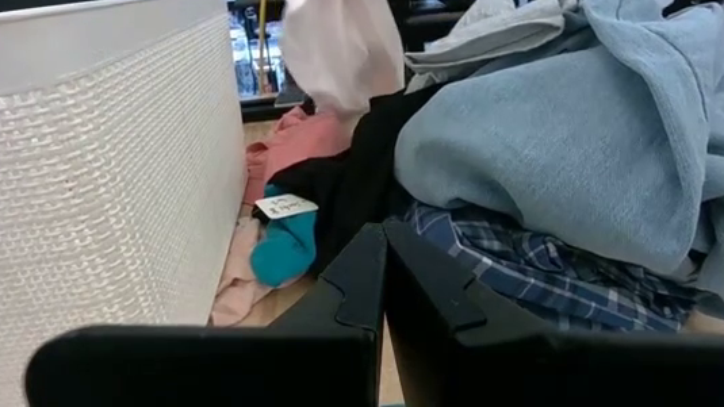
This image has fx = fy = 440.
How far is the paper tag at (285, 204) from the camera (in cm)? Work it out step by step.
Actual size: about 4.6 cm
Opposite edges: (262, 210), (309, 200)
Size in pixels = sqrt((309 - 262)^2 + (210 - 200)^2) = 48 px
Distance from the camera = focal length * actual size / size in pixels = 440 * 4.6 / 48 = 42.2 cm
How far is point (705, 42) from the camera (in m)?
0.252
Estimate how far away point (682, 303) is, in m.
0.257
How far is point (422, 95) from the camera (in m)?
0.388
